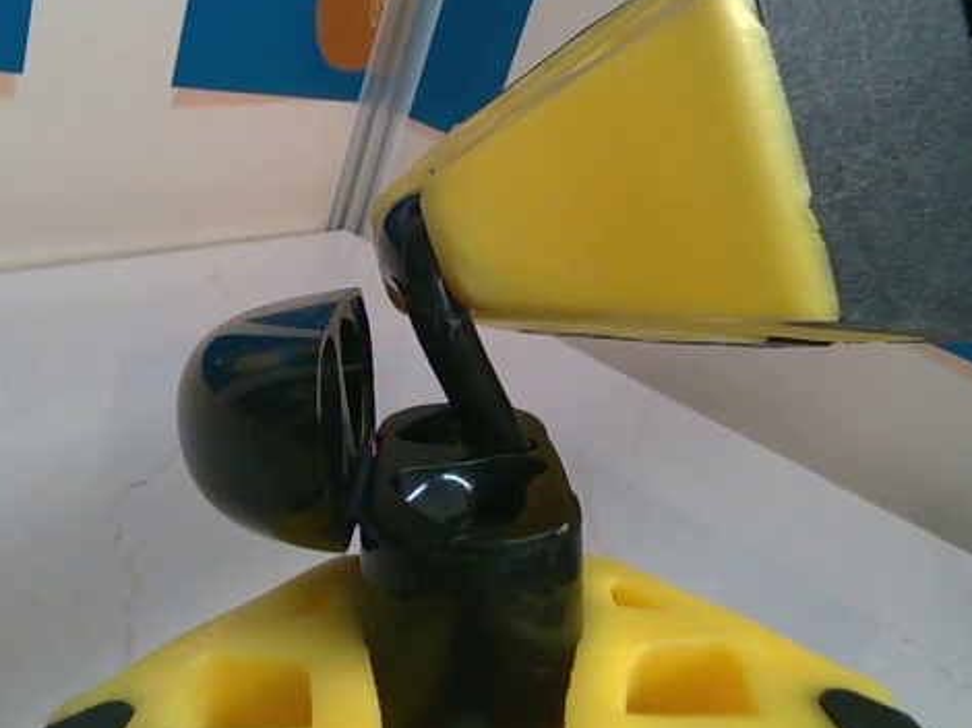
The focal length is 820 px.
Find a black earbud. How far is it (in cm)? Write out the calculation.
Position in the image: (458, 346)
Edge pixels: (390, 211), (500, 454)
Size in pixels = √((500 - 390)² + (454 - 211)²) = 267 px
Real size ≈ 2.9 cm
Distance from the camera = focal length · real size / size in pixels = 820 · 2.9 / 267 = 8.9 cm
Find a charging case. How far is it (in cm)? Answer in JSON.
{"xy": [472, 544], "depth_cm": 6.9}
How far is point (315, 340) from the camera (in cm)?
7.7
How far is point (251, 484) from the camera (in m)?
0.072
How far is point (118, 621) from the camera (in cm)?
32.1
